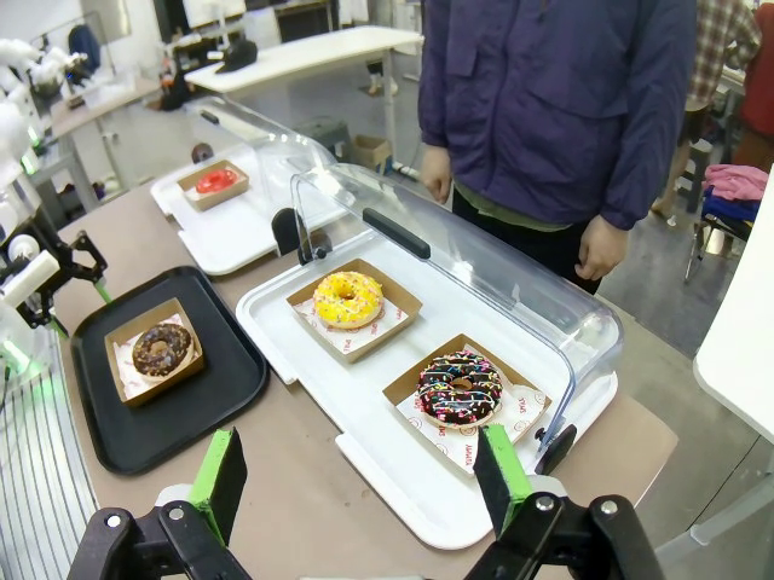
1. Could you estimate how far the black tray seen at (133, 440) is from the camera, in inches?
18.8
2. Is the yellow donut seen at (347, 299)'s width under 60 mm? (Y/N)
N
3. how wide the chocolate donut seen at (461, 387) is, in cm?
8.9
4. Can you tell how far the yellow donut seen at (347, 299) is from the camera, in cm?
59.7
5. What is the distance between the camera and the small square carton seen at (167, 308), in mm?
625
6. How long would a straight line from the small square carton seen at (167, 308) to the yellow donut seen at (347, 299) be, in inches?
11.4
